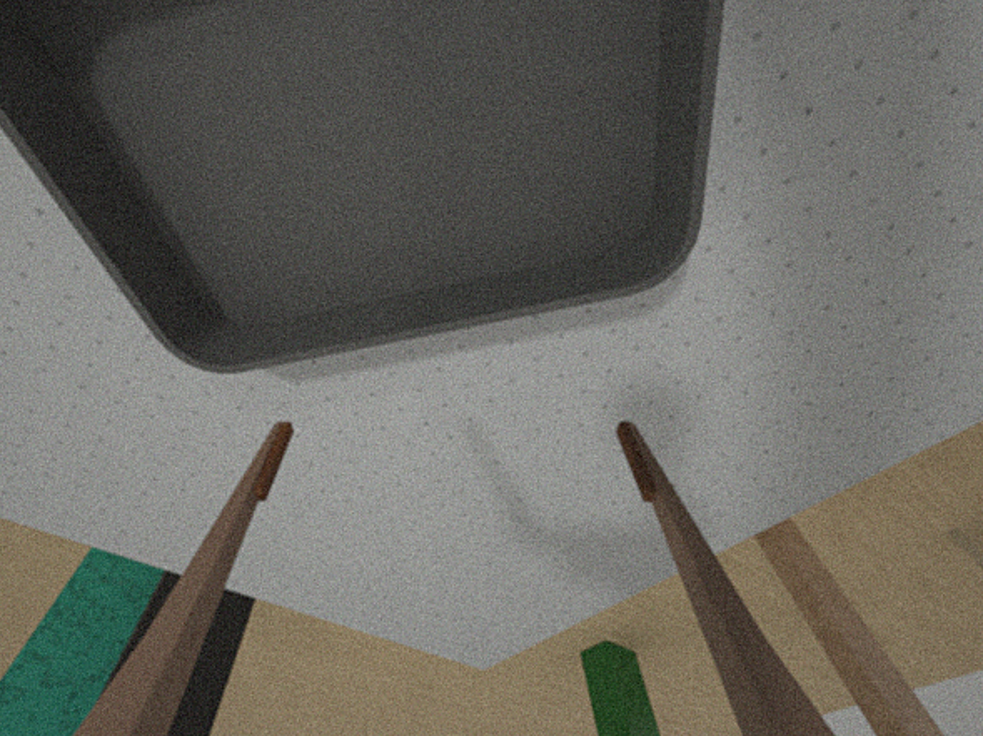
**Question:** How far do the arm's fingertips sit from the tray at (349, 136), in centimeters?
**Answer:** Approx. 13.7 centimeters.

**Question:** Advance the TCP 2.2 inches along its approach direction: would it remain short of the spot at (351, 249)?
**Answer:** Yes.

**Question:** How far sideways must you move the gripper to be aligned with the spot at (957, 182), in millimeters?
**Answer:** Right: 233 millimeters.

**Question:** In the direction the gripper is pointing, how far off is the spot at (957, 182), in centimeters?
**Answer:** Approx. 12.4 centimeters.

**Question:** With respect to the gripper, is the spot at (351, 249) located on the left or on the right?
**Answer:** Left.

